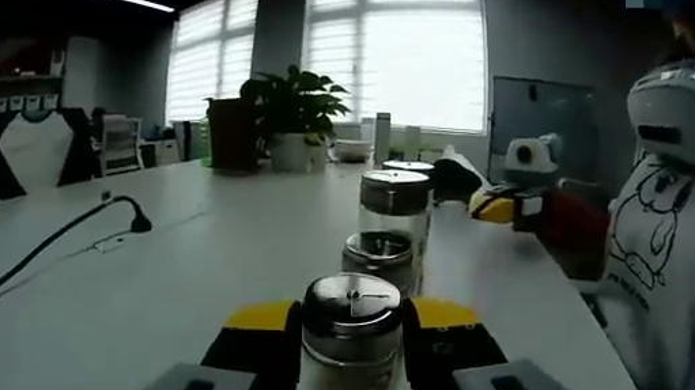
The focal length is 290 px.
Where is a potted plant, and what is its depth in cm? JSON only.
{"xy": [295, 103], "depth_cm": 94.4}
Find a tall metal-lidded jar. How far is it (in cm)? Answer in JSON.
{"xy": [352, 313], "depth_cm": 10.8}
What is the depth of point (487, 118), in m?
2.182
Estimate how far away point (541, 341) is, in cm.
17.3
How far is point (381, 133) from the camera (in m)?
1.219
